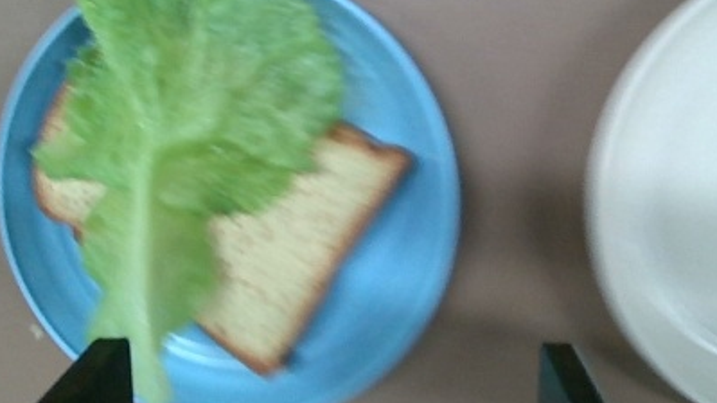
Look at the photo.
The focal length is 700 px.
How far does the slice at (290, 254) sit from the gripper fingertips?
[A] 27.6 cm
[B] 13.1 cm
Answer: B
